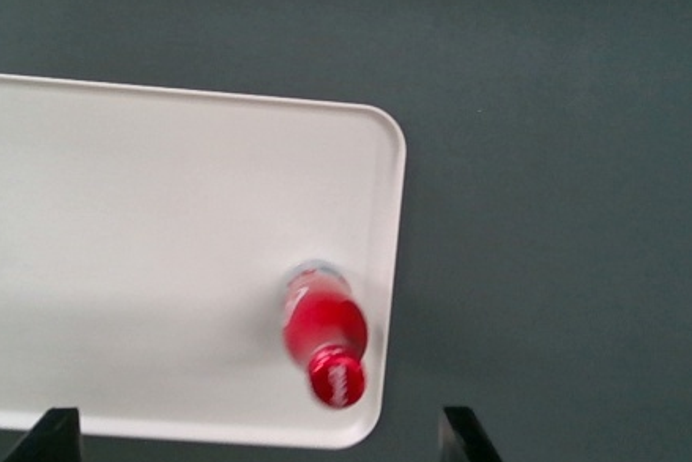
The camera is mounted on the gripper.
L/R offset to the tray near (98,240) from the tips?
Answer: 13.6cm to the left
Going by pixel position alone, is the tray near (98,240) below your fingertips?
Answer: no
